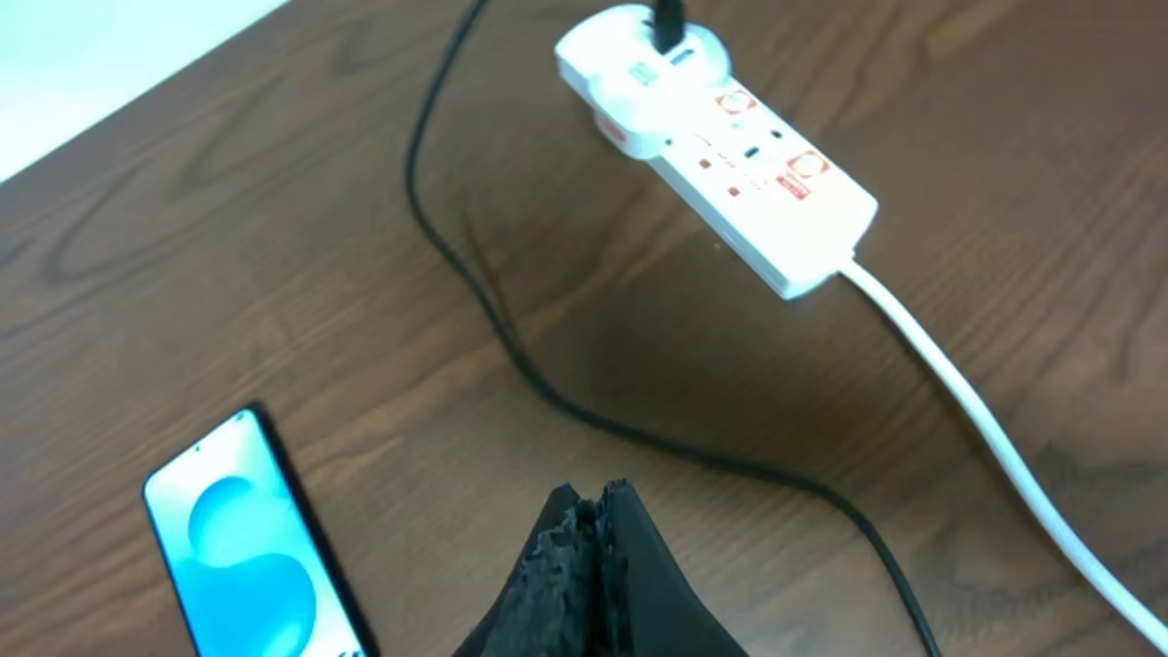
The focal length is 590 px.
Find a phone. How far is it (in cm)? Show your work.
Position in the image: (265, 595)
Edges: (177, 594), (319, 527)
Apparent span = √((319 − 177)² + (594 − 527)²) = 157 px
Actual span ≈ 7.6 cm
Depth = focal length × actual span ÷ apparent span = 590 × 7.6 ÷ 157 = 28.6 cm
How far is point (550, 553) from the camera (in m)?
0.07
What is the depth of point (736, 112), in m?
0.31
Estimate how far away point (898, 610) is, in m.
0.24
